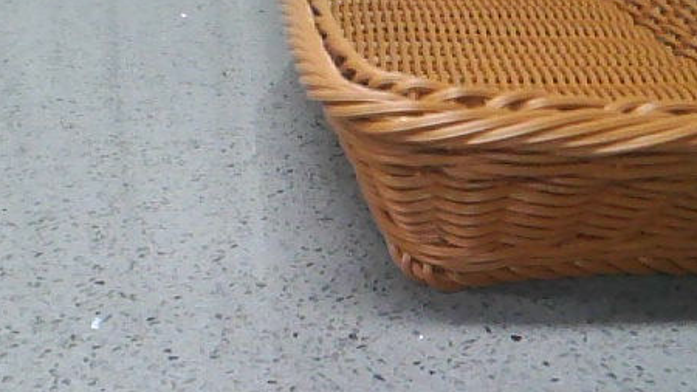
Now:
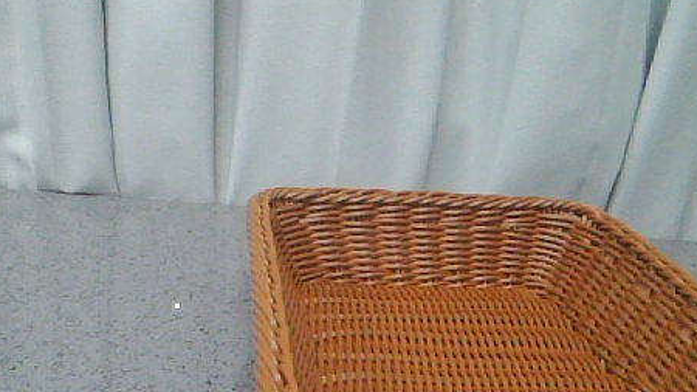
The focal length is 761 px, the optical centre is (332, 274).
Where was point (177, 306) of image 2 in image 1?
[184, 16]
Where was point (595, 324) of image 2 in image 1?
[661, 11]
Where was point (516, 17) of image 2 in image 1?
out of view
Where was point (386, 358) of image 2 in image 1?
[423, 46]
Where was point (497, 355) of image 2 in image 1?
[550, 44]
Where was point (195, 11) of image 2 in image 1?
out of view
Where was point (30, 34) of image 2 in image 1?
out of view
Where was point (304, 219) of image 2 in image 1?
out of view
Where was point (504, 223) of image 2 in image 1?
out of view
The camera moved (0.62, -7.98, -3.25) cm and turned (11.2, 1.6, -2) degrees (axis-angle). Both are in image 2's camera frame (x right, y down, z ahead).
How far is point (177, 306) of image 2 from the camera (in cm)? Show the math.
In image 1: (184, 16)
Lens distortion: small
Corrected for the turn = (184, 16) rotated by (-11.2, -1.6, 2) degrees = (175, 167)
Parallax in y = 167 - 306 = -139 px
Pixels from centre = 167 - 274 = -107 px
Depth = (focal length * move down - pixels from centre * move ahead) / parallax = (761 * (-7.98) - (-107) * (-3.25)) / (-139) = (-6072.78 - 347.75) / (-139) = -6420.53 / (-139) = 46.2 cm
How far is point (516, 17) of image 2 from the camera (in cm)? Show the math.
In image 1: out of view, so can't triangulate
Estimated depth ~ 59.9 cm
